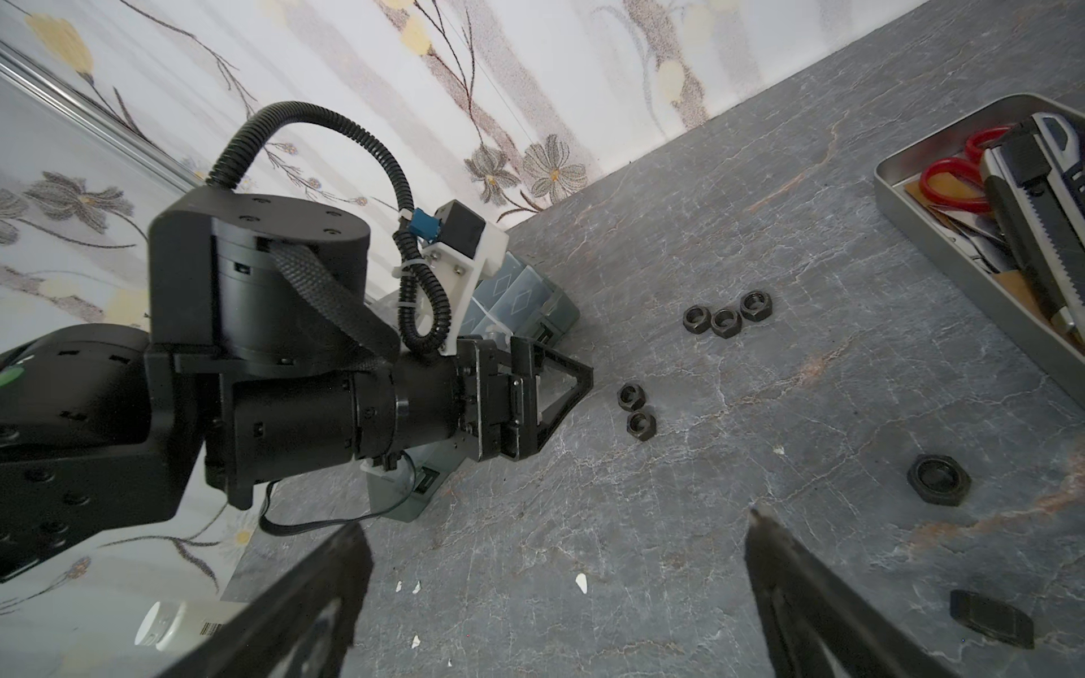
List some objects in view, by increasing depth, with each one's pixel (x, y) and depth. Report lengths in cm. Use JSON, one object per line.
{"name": "black hex nut", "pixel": [994, 618], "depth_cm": 15.4}
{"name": "black hex nut", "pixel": [938, 479], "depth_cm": 19.4}
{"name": "red handled scissors", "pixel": [966, 168], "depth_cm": 25.6}
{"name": "black hex nut", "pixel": [756, 305], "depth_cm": 30.7}
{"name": "black hex nut", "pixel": [642, 425], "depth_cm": 31.3}
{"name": "black hex nut", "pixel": [725, 323], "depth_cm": 31.6}
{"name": "black hex nut", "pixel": [632, 396], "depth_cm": 33.4}
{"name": "black hex nut", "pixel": [696, 318], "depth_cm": 33.5}
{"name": "white bottle", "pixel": [172, 627], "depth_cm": 45.1}

